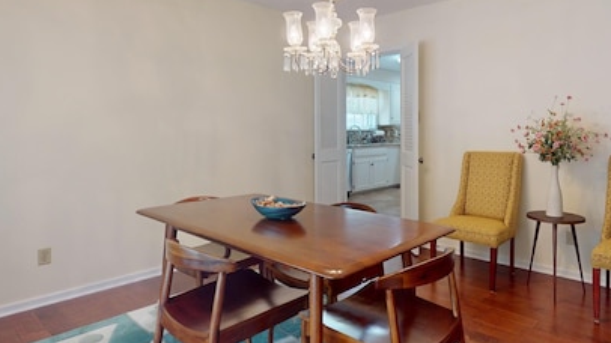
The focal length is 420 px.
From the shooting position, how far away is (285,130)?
4.36 metres

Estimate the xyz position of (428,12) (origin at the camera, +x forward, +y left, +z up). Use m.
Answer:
(3.82, -1.19, 1.54)

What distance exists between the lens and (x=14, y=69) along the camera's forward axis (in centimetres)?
285

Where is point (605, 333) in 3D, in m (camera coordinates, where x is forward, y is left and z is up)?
(2.33, -1.75, -0.94)

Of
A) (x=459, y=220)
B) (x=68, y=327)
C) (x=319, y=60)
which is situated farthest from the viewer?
(x=459, y=220)

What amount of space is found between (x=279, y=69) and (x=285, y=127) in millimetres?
588

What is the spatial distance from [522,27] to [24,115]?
12.1ft

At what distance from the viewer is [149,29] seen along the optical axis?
3366mm

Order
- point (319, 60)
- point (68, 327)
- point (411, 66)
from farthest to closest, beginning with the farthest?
point (411, 66) > point (68, 327) > point (319, 60)

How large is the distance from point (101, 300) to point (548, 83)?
12.1ft

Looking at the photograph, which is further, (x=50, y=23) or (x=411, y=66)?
(x=411, y=66)

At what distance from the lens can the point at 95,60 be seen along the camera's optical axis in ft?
10.3

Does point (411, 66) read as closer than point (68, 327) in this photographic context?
No

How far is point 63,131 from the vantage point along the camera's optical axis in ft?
10.1

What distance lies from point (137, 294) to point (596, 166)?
349 cm

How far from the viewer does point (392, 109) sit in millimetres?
8665

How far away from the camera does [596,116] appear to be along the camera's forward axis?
9.45ft

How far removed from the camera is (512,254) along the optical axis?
320 cm

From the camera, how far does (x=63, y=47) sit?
3003 millimetres

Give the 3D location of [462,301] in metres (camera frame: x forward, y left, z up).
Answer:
(2.85, -1.09, -0.89)

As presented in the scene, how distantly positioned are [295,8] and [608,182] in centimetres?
308

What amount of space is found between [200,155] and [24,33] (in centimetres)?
148

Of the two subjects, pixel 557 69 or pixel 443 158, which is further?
pixel 443 158
